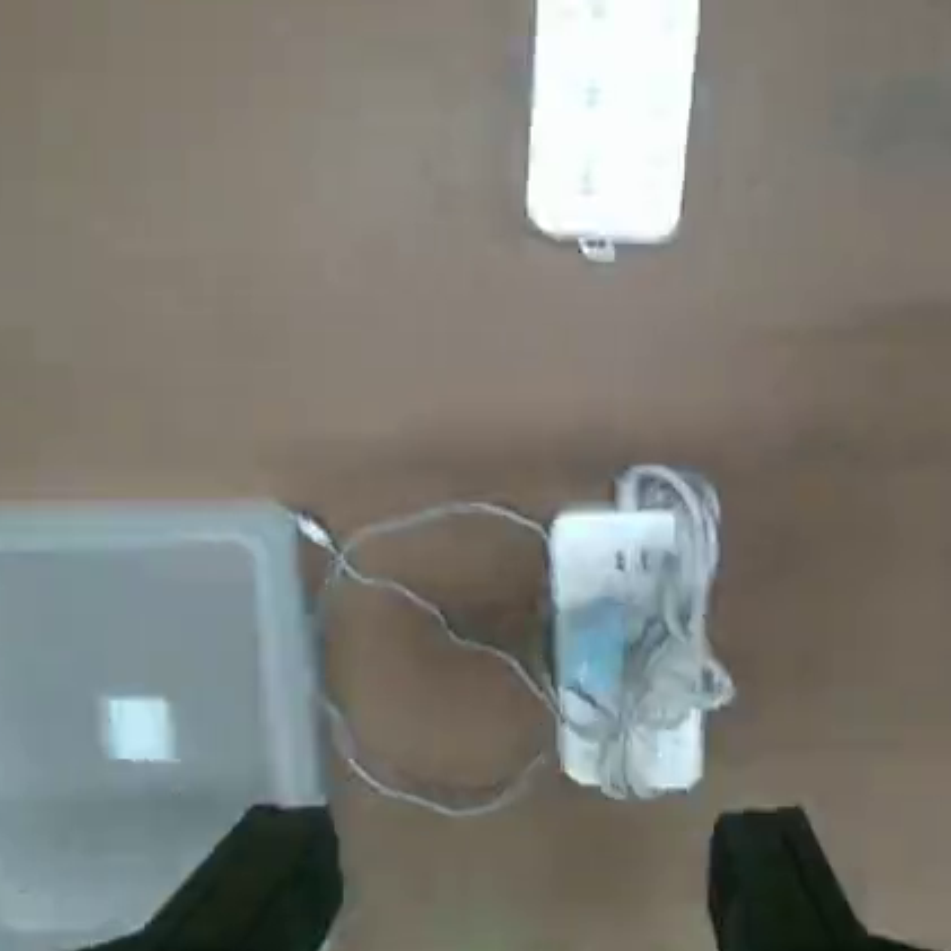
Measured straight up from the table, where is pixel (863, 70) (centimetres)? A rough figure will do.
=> 0 centimetres
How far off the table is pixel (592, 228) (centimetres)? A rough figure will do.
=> 2 centimetres
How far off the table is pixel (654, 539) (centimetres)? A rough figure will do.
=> 4 centimetres
